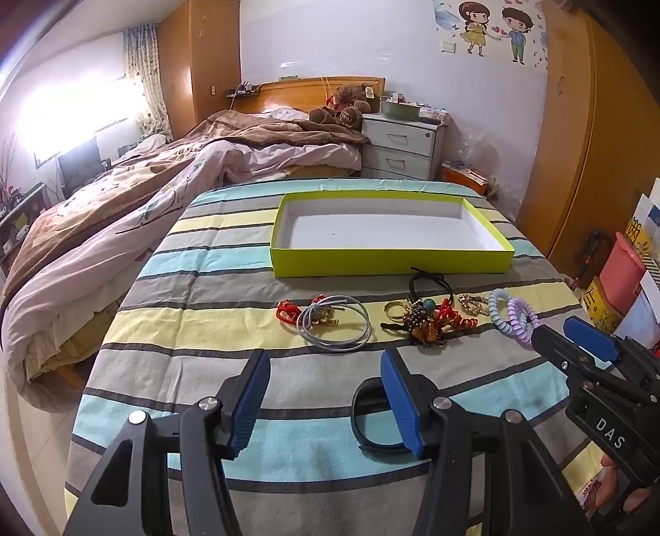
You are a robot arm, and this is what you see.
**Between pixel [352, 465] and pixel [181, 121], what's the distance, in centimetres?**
Roughly 279.6 centimetres in a straight line.

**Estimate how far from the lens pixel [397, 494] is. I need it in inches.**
4.4 inches, roughly.

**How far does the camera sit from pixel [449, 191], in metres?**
The camera is 0.445 metres from pixel [449, 191].

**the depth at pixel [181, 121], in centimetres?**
Roughly 177.1 centimetres from the viewpoint.

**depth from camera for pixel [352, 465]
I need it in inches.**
The camera is 5.0 inches from pixel [352, 465].

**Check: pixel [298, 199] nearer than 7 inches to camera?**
no

